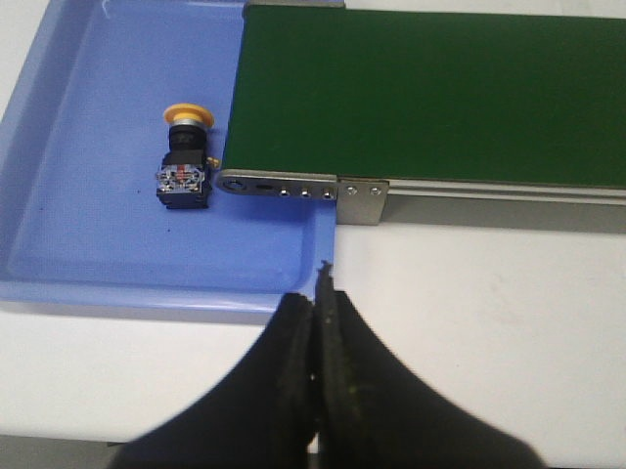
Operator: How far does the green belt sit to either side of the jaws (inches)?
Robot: Right: 3 inches.
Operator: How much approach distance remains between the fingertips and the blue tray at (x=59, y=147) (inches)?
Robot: 12 inches.
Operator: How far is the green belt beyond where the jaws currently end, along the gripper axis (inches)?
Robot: 9 inches.
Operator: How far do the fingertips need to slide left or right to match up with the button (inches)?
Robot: Left: 4 inches.
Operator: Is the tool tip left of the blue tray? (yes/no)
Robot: No.
